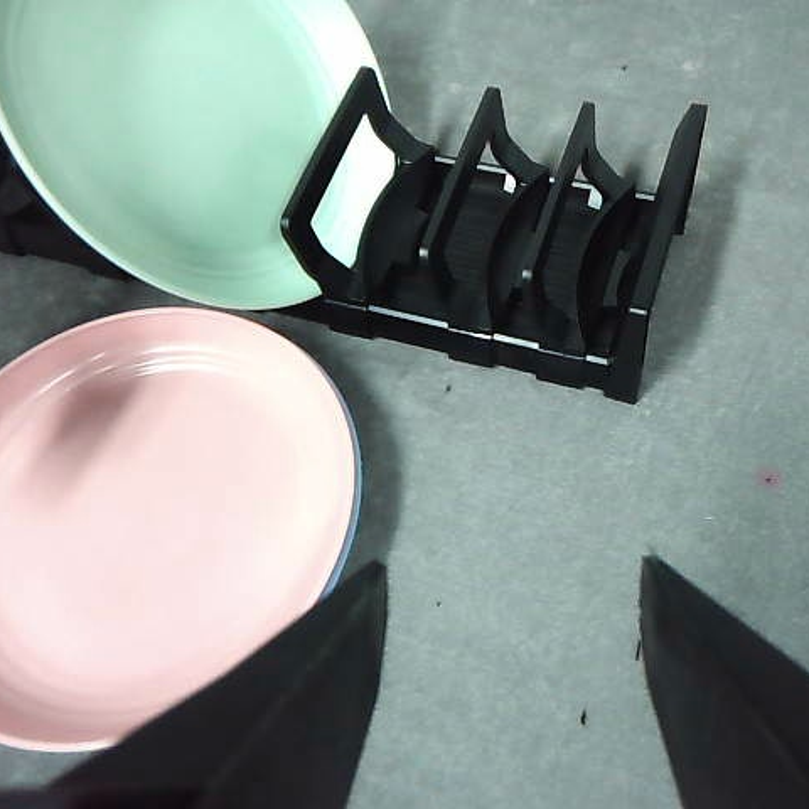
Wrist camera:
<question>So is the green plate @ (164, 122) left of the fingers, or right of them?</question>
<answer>The green plate? left.</answer>
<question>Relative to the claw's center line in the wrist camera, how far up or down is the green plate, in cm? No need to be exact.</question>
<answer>Moving 7 cm up aligns it.</answer>
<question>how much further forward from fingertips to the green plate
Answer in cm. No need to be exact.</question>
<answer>Roughly 28 cm ahead of the tips.</answer>
